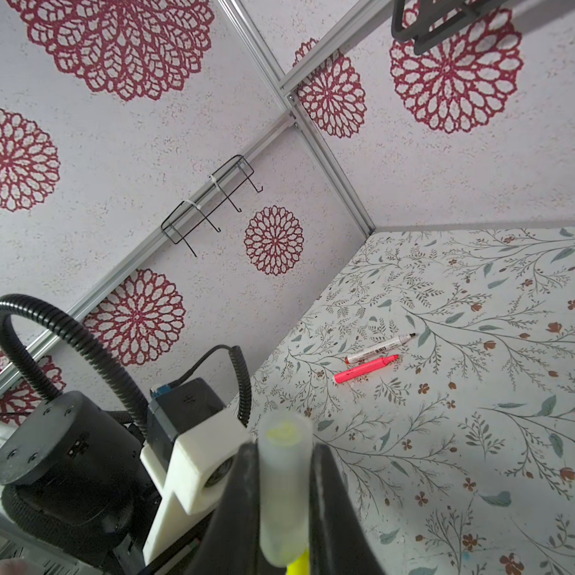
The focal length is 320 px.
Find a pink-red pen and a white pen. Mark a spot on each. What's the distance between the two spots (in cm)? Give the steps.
Pink-red pen: at (376, 364), depth ~ 53.6 cm
White pen: at (396, 342), depth ~ 54.2 cm
Difference across the image ~ 4.8 cm
Depth difference = 54.2 - 53.6 = 0.6 cm
Straight-line distance = sqrt(difference across the image**2 + depth difference**2) = sqrt(4.8**2 + 0.6**2) = 4.8 cm
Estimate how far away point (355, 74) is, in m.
0.64
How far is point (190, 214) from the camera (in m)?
0.72
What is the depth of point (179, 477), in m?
0.14
